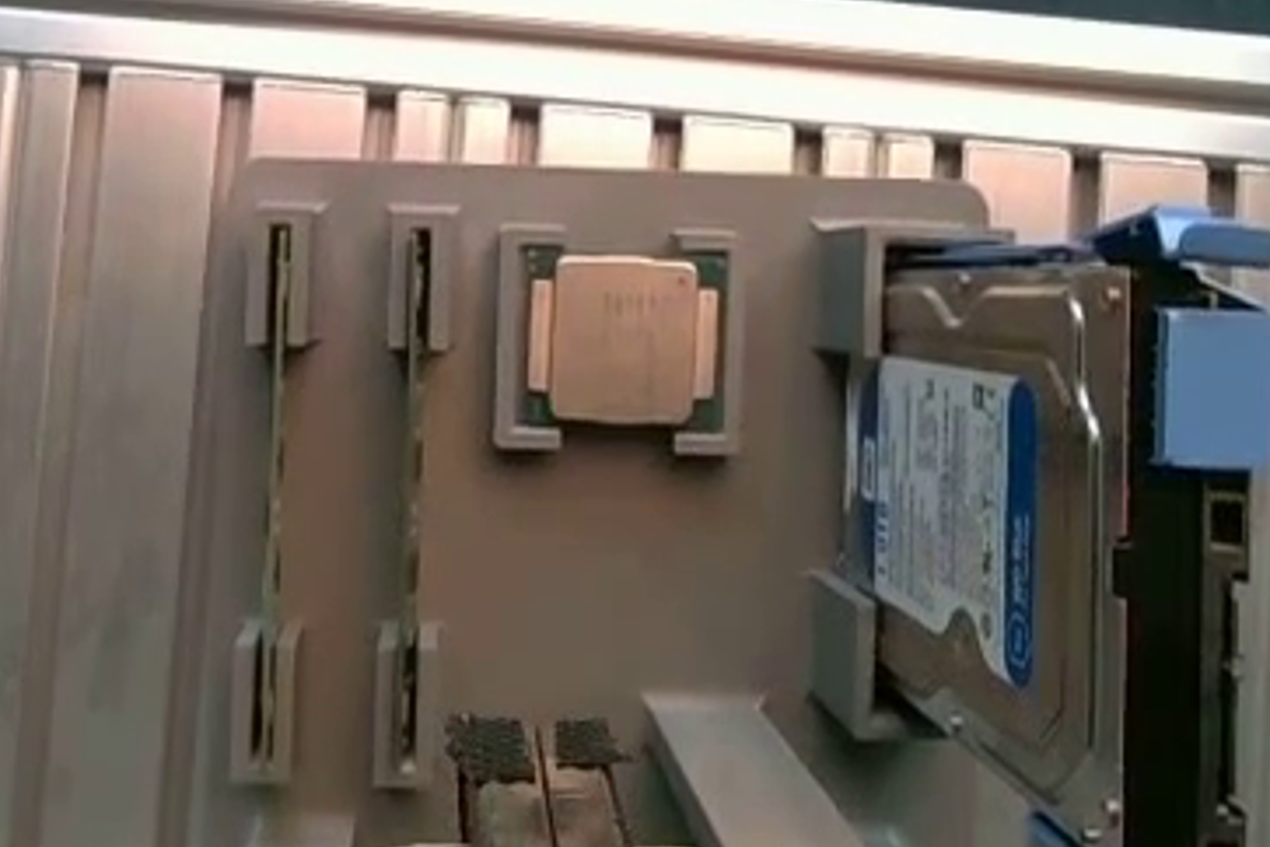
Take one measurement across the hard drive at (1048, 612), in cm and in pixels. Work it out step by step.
Real size ~ 10.1 cm
Opposite edges: (1041, 810), (1063, 261)
Apparent size = sqrt((1063 - 1041)**2 + (810 - 261)**2) = 549 px
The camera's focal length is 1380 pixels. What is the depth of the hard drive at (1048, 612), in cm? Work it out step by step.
Distance from the camera = focal length * real size / apparent size = 1380 * 10.1 / 549 = 25.4 cm
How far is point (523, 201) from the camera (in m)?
0.376
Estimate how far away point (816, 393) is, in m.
0.375
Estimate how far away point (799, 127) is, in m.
0.389
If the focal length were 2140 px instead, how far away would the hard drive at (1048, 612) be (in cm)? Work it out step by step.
Distance from the camera = focal length * real size / apparent size = 2140 * 10.1 / 549 = 39.4 cm
